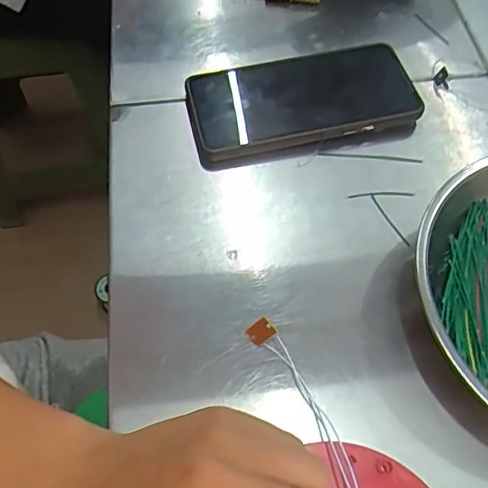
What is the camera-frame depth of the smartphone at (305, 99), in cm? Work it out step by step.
Edge pixels: (191, 125), (408, 75)
Actual size across the line of sight ~ 16.5 cm
Size in the image = sqrt((408 - 191)**2 + (125 - 75)**2) = 223 px
Focal length ~ 510 px
Depth = focal length * actual size / size in the image = 510 * 16.5 / 223 = 37.7 cm
